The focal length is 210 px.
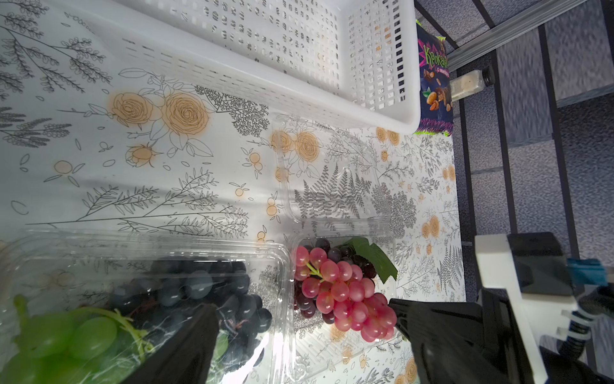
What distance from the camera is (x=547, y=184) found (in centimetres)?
48.8

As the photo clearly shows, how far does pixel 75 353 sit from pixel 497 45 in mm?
890

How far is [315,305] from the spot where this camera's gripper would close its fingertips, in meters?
0.15

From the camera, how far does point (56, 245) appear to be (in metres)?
0.16

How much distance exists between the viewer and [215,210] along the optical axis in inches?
8.70

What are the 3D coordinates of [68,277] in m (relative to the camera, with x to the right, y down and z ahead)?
(-0.177, 0.059, 0.158)

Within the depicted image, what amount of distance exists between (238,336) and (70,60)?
0.797 feet

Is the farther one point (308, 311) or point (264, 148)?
point (264, 148)

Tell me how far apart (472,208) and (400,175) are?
0.34 meters

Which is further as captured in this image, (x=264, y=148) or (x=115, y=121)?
(x=264, y=148)

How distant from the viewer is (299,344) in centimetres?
26.2

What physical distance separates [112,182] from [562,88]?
81.3cm

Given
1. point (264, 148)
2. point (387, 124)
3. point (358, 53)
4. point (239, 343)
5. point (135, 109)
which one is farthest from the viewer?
point (358, 53)

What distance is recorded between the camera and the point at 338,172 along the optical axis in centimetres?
32.8

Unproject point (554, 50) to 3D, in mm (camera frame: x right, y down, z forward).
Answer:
(561, -301, 493)

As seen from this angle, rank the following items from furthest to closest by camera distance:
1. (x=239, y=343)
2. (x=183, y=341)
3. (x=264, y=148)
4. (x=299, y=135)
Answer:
1. (x=299, y=135)
2. (x=264, y=148)
3. (x=239, y=343)
4. (x=183, y=341)

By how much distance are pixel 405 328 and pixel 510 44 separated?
2.587 feet

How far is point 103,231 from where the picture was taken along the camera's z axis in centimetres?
17.1

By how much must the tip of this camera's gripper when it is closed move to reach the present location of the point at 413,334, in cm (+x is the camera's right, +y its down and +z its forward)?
(3.8, 0.0, -1.5)

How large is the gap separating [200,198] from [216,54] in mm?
129

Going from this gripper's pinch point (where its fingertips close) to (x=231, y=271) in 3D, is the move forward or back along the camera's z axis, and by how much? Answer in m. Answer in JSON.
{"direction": "forward", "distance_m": 0.090}

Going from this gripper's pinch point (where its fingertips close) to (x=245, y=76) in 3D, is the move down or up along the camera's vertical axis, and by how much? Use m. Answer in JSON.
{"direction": "up", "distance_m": 0.122}

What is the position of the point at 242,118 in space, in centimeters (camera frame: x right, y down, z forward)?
(-7.7, -7.8, 24.8)

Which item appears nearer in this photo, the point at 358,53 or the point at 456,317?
the point at 456,317

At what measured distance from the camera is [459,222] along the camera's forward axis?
1.857 ft

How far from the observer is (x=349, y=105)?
0.651 feet

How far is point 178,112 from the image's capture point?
0.21 m
